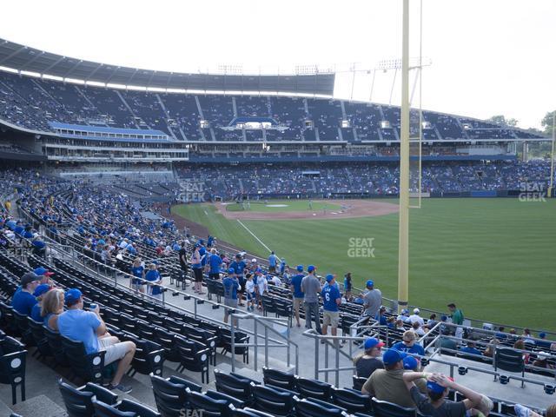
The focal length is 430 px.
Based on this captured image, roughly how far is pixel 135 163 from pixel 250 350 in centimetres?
6720

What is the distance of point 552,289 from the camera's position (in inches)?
703

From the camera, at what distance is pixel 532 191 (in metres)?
62.5

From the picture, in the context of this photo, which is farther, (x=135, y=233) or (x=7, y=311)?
(x=135, y=233)

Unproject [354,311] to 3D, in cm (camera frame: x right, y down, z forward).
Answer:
(224, 300, 1247)

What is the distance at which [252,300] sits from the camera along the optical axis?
12430mm

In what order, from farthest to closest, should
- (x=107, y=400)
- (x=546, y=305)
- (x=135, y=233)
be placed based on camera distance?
1. (x=135, y=233)
2. (x=546, y=305)
3. (x=107, y=400)

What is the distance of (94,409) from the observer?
13.2 feet

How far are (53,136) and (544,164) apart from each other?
249 feet

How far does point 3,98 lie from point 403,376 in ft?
191

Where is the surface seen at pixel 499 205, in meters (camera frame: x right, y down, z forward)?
(26.79, -0.37, 51.69)

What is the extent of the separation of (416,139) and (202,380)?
9.29m

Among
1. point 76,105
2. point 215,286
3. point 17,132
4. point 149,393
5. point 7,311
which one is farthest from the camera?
point 76,105

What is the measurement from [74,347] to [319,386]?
305 cm

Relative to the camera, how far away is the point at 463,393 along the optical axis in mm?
3891

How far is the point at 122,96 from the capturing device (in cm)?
7681

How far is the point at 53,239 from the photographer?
1894 centimetres

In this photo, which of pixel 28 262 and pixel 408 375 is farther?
pixel 28 262

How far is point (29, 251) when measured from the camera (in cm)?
1434

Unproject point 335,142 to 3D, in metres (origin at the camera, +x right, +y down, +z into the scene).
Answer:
(10.71, -12.15, 79.38)

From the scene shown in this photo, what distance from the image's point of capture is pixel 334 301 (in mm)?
9750

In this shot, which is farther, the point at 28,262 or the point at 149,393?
the point at 28,262

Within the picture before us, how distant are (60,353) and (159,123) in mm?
74613
